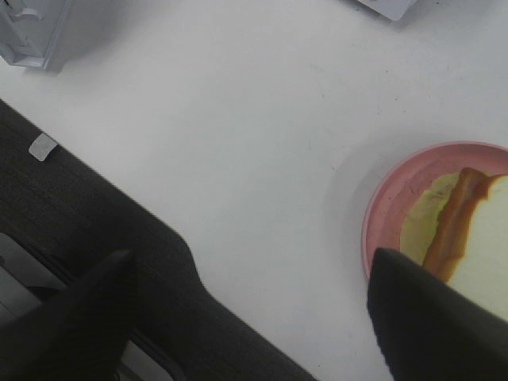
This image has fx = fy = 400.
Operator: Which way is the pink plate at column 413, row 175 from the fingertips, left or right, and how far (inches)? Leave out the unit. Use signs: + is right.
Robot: 6.0
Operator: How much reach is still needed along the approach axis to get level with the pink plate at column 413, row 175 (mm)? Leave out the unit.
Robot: 237
